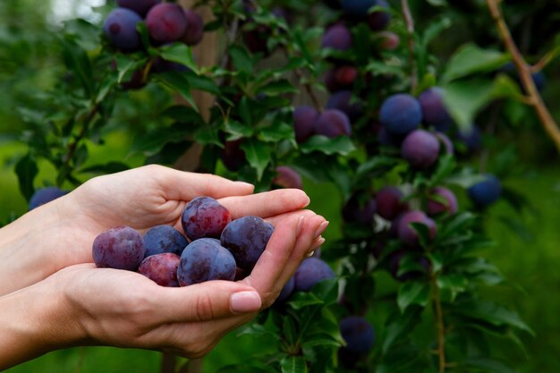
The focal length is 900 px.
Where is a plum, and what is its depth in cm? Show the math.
Location: (205, 262)
Edges: (177, 269), (233, 258)
Span in the image = sqrt((233 - 177)^2 + (269 - 258)^2) = 57 px
Physical span ≈ 3.7 cm
Distance = focal length * physical span / span in the image = 900 * 3.7 / 57 = 58.4 cm
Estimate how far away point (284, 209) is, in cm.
63.7
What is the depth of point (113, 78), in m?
0.69
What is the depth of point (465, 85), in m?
0.41
